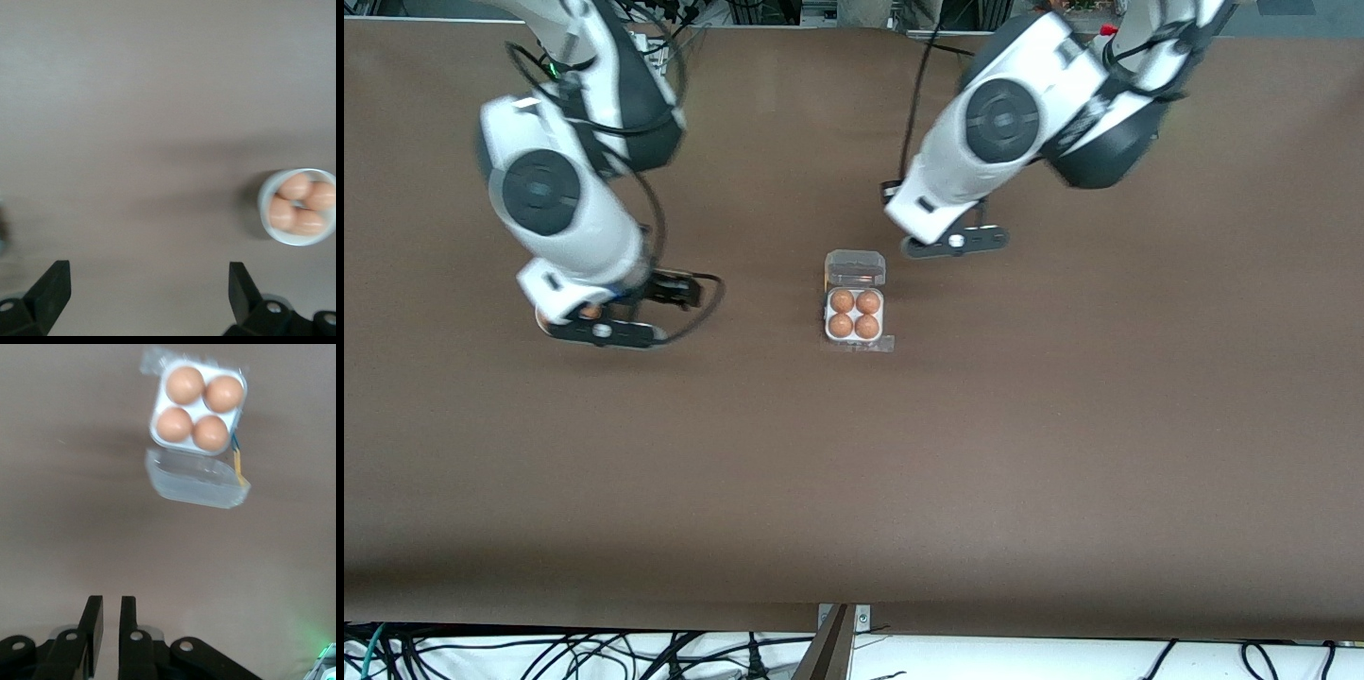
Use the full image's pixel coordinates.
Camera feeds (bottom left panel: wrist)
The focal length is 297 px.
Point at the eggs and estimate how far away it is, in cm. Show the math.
Pixel: (185, 384)
Edges: (167, 393), (201, 377)
Apparent size = sqrt((201 - 167)**2 + (393 - 377)**2) = 38 px
Actual size ~ 4.1 cm
Distance from the camera = focal length * actual size / apparent size = 297 * 4.1 / 38 = 32.0 cm
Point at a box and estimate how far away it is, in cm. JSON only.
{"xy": [153, 422], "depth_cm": 37.0}
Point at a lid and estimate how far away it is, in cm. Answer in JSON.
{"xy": [196, 480], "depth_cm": 42.1}
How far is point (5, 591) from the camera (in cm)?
50.5
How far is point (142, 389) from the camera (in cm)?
37.2
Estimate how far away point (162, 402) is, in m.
0.351
